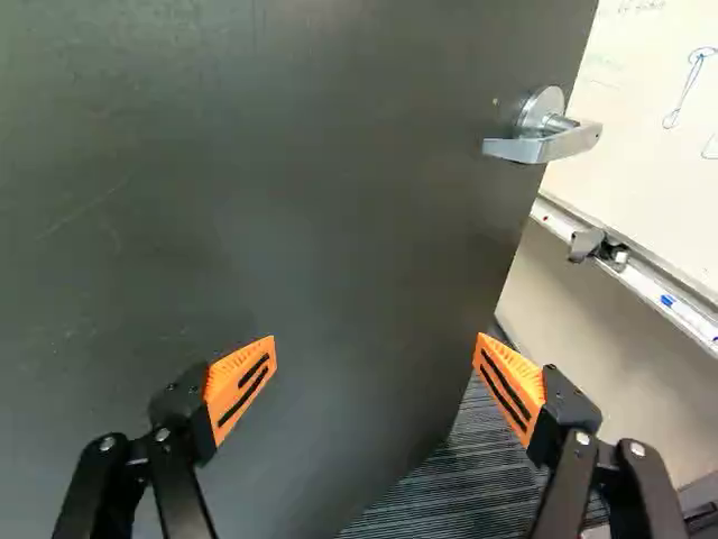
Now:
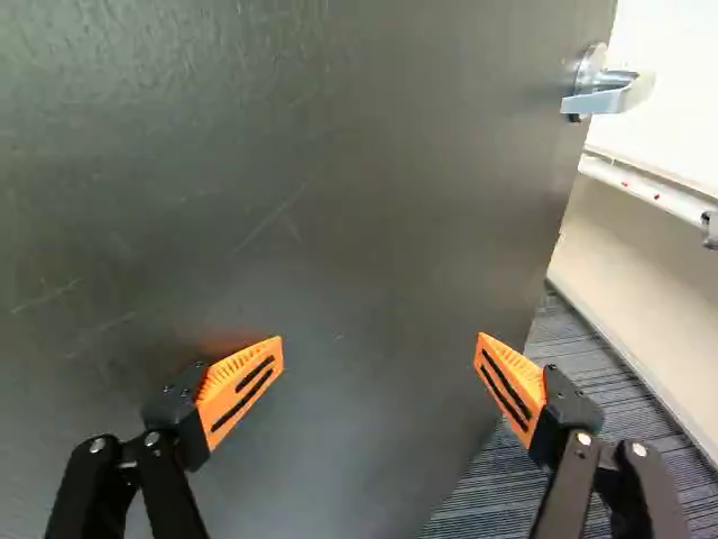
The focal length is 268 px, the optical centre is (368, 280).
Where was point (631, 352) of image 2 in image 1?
[531, 352]
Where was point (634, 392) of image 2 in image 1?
hidden
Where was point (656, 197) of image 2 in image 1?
[545, 218]
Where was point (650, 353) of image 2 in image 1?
[544, 353]
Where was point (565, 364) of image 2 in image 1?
hidden
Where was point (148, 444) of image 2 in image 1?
on the gripper
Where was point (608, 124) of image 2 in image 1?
hidden
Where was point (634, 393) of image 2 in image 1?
hidden
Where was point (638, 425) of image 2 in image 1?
hidden
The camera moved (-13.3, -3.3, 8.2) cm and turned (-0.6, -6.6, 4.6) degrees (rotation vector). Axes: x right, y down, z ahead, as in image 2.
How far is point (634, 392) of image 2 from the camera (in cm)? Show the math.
Match in image 1: hidden, so can't triangulate
Depth by eye ≈ 94.2 cm
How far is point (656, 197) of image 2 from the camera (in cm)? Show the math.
Match in image 1: (545, 218)
Lens distortion: too large to triangulate
Depth by eye ≈ 70.9 cm
